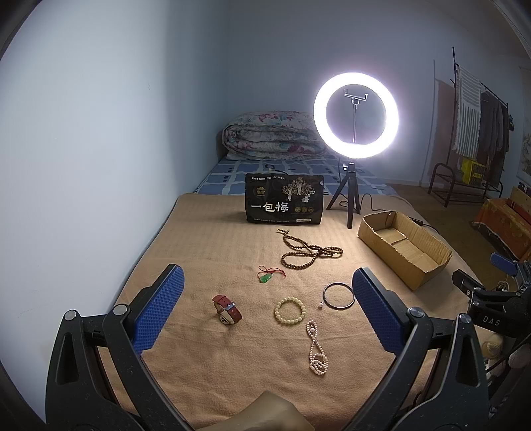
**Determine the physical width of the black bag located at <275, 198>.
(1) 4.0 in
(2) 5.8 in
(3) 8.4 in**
2

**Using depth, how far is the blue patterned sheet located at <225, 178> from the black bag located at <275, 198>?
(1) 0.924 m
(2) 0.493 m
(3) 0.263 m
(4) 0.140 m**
2

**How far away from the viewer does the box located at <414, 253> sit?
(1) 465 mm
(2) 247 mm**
1

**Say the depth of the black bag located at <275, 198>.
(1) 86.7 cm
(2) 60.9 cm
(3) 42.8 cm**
2

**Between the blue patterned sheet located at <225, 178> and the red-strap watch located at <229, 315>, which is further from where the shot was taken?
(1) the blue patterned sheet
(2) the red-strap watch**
1

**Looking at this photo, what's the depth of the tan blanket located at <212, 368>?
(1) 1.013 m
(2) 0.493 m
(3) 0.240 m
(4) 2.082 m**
3

